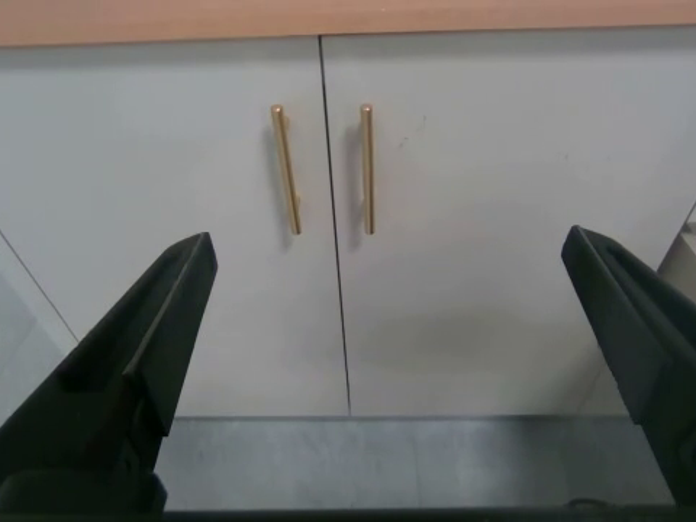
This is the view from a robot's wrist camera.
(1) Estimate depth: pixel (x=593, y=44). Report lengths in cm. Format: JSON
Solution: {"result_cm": 38.7}
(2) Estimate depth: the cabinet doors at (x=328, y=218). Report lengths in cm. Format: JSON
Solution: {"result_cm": 51.8}
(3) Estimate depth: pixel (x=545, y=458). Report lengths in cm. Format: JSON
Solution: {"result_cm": 83.8}
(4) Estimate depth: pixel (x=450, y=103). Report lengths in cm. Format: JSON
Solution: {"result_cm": 42.6}
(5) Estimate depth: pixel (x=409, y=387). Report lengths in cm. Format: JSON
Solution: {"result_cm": 75.1}
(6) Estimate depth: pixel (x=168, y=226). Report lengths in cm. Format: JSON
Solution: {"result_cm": 52.6}
